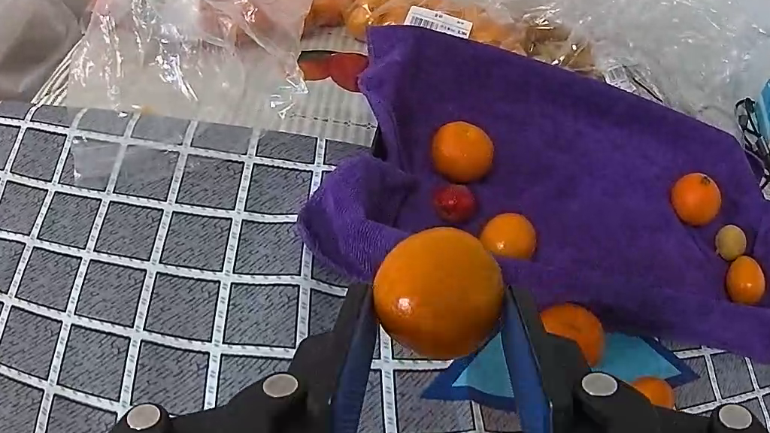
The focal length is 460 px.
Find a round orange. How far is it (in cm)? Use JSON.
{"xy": [438, 292], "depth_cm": 10.5}
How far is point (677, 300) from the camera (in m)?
0.234
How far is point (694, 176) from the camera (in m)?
0.319
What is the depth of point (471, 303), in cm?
10.7
